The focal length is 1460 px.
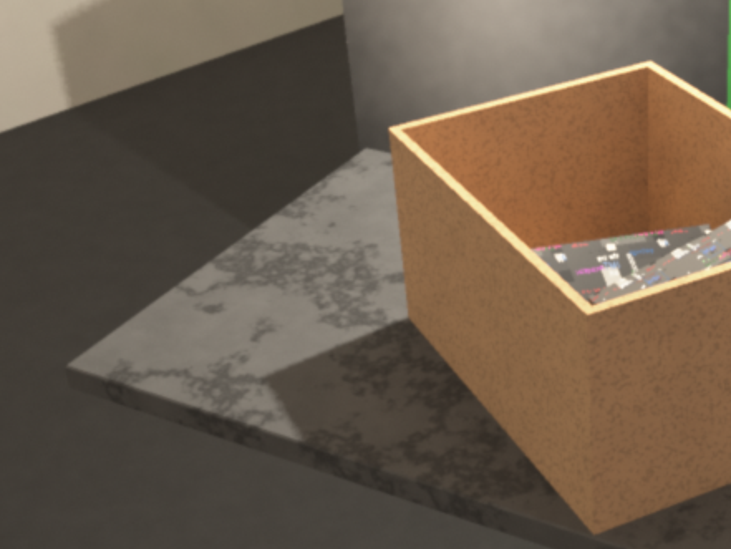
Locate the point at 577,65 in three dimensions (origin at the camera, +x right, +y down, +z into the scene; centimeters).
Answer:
(35.5, -35.0, 241.7)

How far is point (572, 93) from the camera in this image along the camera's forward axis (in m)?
1.49

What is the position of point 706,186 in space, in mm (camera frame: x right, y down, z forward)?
(347, -89, 1461)

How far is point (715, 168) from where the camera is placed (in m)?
1.44

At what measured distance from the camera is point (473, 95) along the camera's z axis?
2572 millimetres

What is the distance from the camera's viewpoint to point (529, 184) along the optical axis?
1520 mm

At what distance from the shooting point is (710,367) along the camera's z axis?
1184mm

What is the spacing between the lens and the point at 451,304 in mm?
1403

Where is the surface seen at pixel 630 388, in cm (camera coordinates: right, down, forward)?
(21.3, 9.2, 116.1)

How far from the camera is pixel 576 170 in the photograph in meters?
1.53

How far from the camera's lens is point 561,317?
1159 mm

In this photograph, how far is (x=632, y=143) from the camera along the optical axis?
60.88 inches
